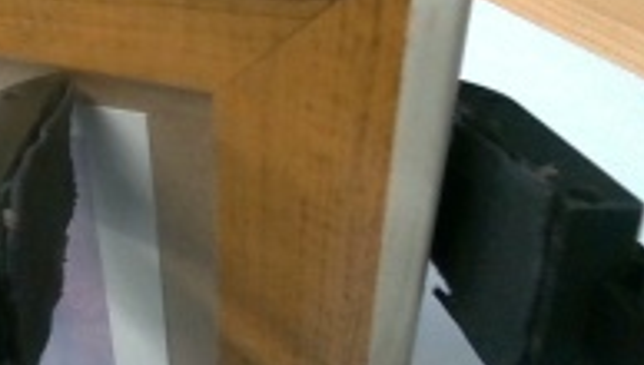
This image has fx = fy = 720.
Point (204, 323) lies at roughly 0.106m from the camera.
Looking through the camera, point (506, 68) is about 0.299m away.
The depth of point (529, 214) is 0.079m.
From the viewpoint of this photo, point (492, 343) is 0.088m away.
Point (492, 343) and point (516, 210) are 0.017m apart.
Of point (619, 137) and point (516, 210), the one in front from the camera's view is point (516, 210).
Point (423, 4) has a depth from the camera of 0.074m.
A string stretched from point (529, 214) to point (423, 4) would measure 0.024m.
